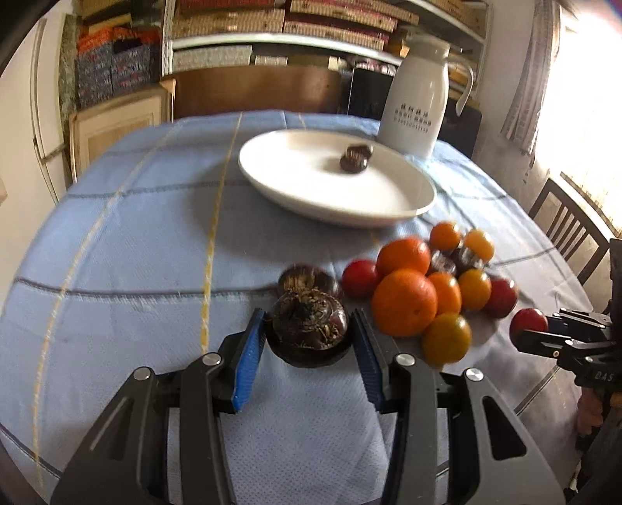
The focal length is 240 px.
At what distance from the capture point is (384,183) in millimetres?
322

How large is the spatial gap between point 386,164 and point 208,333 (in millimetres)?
346

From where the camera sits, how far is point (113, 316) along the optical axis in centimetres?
13.6

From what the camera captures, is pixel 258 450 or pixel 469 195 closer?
pixel 258 450

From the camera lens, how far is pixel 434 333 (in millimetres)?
139

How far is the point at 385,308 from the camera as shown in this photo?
0.476 feet

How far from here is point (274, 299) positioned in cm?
17.4

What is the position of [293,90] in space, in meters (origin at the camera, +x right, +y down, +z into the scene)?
(-0.069, -0.817, 0.973)

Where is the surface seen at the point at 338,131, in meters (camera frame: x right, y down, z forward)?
(0.072, -0.296, 0.509)

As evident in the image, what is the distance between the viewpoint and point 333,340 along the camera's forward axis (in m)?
0.10

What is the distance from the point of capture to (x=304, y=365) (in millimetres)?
101

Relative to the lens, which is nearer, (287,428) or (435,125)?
(287,428)

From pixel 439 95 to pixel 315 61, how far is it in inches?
35.79

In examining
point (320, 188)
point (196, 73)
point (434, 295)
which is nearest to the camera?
point (434, 295)

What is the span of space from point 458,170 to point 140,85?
1.42 meters

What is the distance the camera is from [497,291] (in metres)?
0.17

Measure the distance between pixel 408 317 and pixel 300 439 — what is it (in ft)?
0.33

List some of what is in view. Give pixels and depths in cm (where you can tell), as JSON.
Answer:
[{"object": "white thermos jug", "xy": [415, 112], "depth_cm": 39.5}, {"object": "wooden chair", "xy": [563, 225]}, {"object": "dark brown water chestnut", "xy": [309, 330]}, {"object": "white plate", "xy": [389, 202], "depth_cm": 28.4}]
